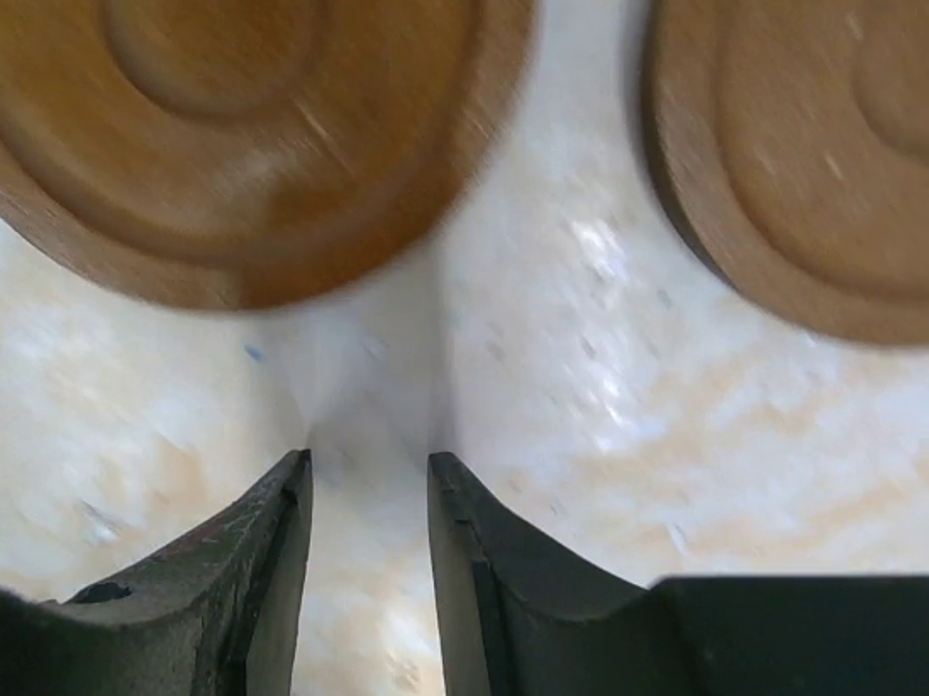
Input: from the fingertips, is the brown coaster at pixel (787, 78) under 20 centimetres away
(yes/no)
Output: yes
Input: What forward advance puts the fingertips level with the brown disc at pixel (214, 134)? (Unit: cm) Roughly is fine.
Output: around 3 centimetres
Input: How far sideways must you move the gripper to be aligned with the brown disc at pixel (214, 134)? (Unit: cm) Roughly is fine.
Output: left 3 centimetres
